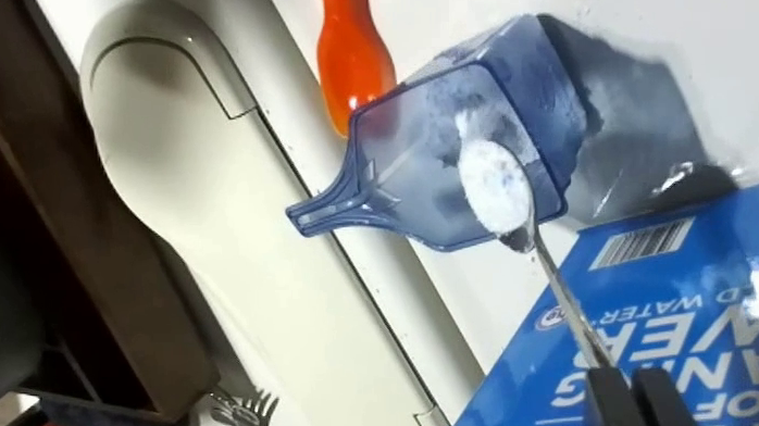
The white powder @ (496, 184): how long in inches? Round it. Just the number.
=> 2
Give the depth of the white powder @ (496, 184) relative to the camera. Answer in inches. Round it. Just the number.
=> 11
